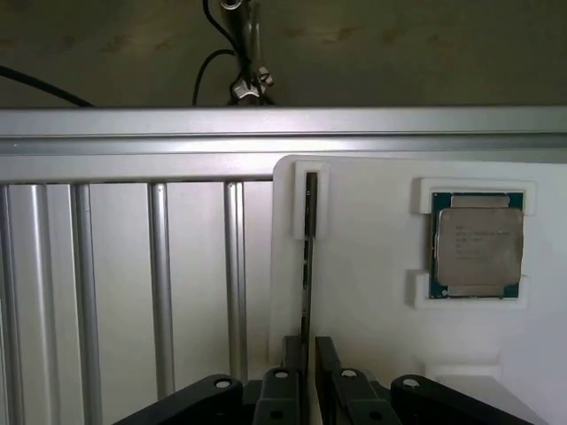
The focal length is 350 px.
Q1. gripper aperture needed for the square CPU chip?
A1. approx. 4.3 centimetres

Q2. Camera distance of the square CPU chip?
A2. approx. 16.4 centimetres

